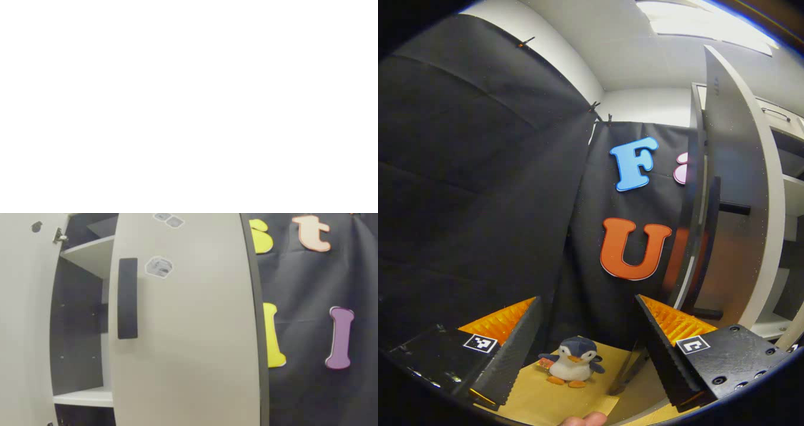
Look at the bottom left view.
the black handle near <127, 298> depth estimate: 0.364 m.
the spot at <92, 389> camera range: 0.636 m.
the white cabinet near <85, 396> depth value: 0.502 m.
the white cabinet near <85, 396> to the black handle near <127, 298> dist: 0.330 m.
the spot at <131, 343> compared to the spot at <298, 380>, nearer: The spot at <131, 343>.
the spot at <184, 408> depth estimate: 0.357 m.
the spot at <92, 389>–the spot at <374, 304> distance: 1.172 m.
